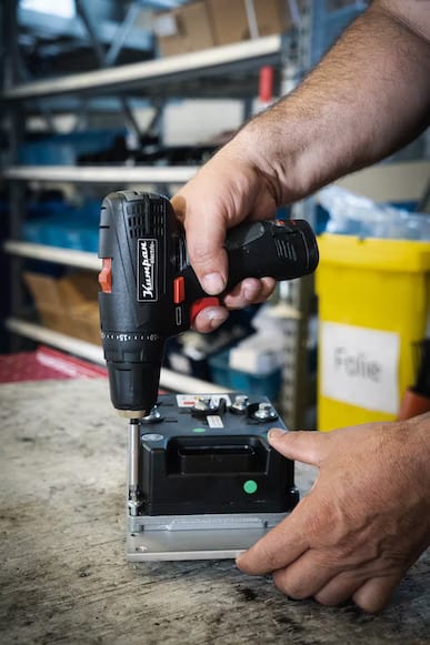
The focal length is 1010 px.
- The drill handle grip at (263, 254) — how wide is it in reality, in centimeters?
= 4.9
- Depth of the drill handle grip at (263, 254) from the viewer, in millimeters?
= 870
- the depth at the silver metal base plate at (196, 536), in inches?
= 30.0
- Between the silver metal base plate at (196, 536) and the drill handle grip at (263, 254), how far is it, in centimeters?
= 25.1
